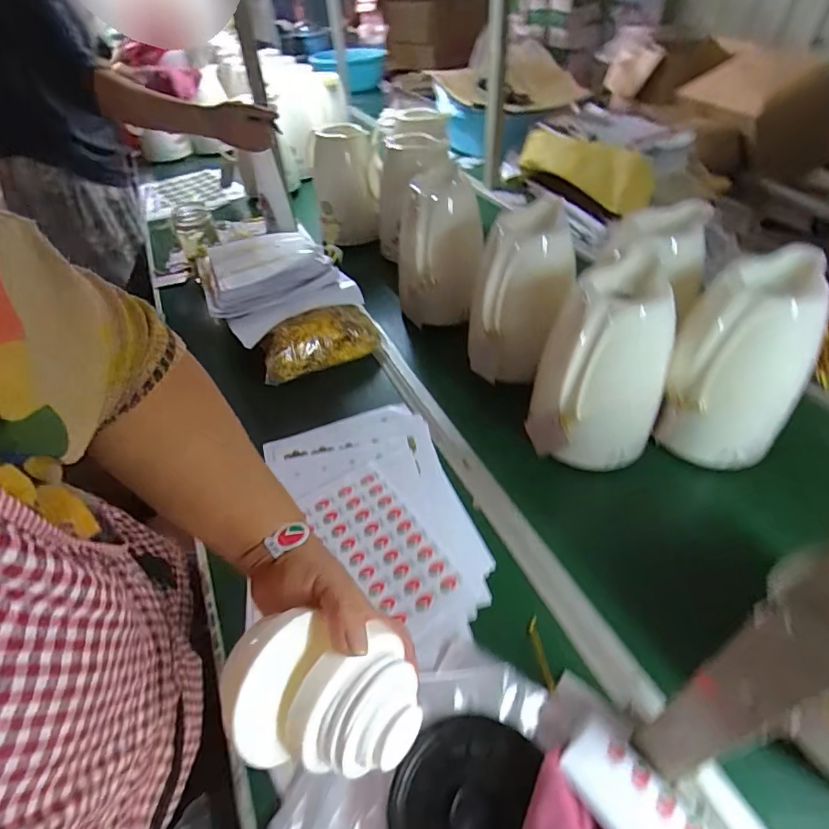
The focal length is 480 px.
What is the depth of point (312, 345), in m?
0.77
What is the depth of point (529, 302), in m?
0.66
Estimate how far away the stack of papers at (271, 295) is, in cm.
87.3
